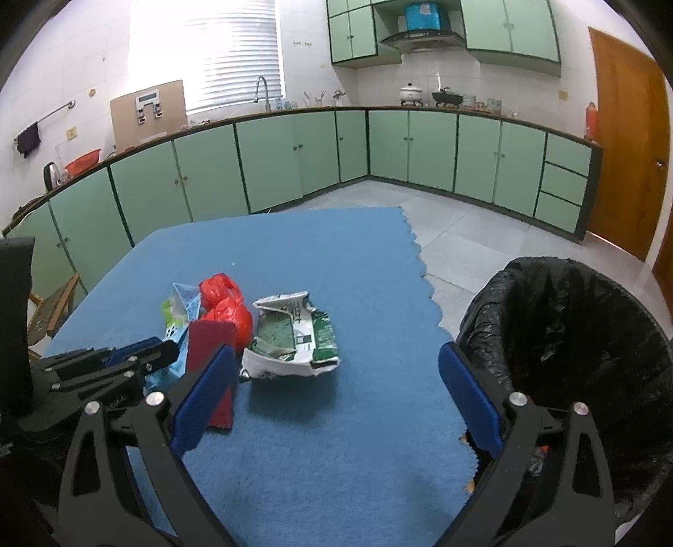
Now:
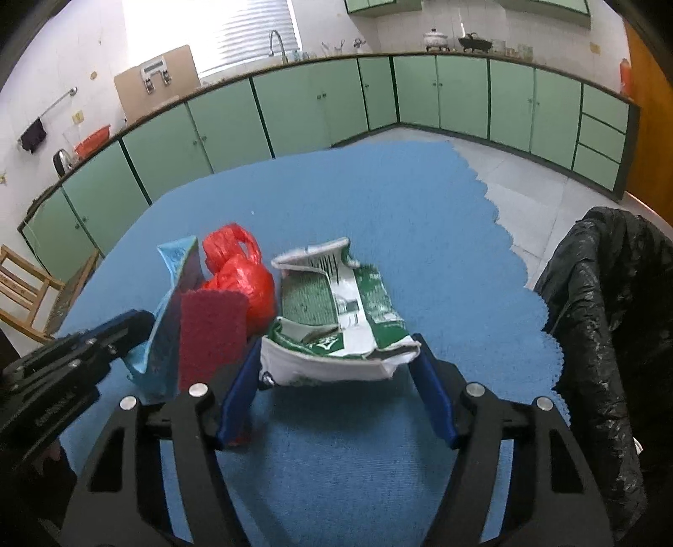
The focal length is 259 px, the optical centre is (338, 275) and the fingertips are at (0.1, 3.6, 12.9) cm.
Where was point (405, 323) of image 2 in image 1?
[339, 350]
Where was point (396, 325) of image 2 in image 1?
[330, 350]
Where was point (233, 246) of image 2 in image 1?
[224, 291]
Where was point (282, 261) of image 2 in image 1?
[261, 303]
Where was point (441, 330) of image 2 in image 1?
[369, 356]
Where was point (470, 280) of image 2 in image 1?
[394, 322]
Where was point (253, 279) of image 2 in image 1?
[239, 315]
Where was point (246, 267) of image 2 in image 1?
[234, 306]
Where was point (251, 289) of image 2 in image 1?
[238, 322]
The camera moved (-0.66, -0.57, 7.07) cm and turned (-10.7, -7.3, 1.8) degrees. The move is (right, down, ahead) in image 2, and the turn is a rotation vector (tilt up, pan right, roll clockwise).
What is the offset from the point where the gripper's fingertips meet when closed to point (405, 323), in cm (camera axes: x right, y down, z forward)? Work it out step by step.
Same point in image 1: (339, 350)
Lens distortion: too large to triangulate
Estimated depth ≈ 14.6 cm
Right of the camera ≈ 3.9 cm
Down from the camera ≈ 2.8 cm
Offset = (right, down, depth) - fingertips = (3.9, 2.8, 14.6) - (0.1, 3.6, 12.9) = (3.8, -0.8, 1.7) cm
If I closed now, would that point be between the fingertips? no
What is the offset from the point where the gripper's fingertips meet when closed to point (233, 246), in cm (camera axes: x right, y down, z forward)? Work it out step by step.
Same point in image 1: (224, 291)
Lens distortion: too large to triangulate
Estimated depth ≈ 16.7 cm
Right of the camera ≈ -7.2 cm
Down from the camera ≈ -2.0 cm
Offset = (right, down, depth) - fingertips = (-7.2, -2.0, 16.7) - (0.1, 3.6, 12.9) = (-7.3, -5.6, 3.8) cm
If I closed now, would that point be between the fingertips? no
